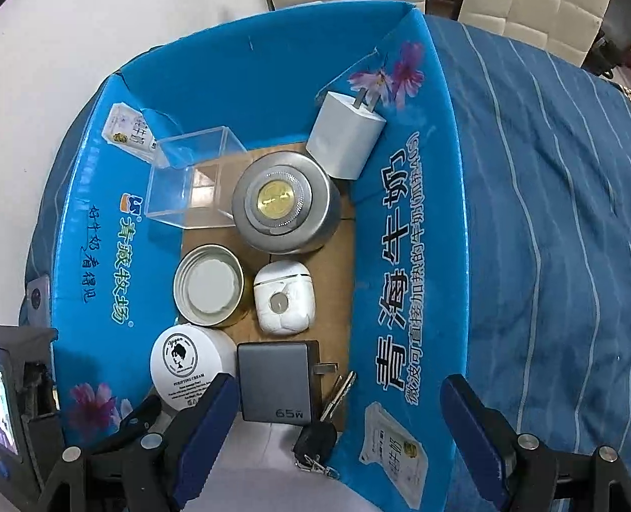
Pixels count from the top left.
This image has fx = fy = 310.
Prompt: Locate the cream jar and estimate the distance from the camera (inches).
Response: [181, 364], 8.0 inches

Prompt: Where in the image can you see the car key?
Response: [314, 440]

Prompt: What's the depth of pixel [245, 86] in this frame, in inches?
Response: 8.8 inches.

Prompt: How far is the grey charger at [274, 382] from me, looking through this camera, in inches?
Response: 7.7 inches.

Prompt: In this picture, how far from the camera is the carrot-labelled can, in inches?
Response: Not visible.

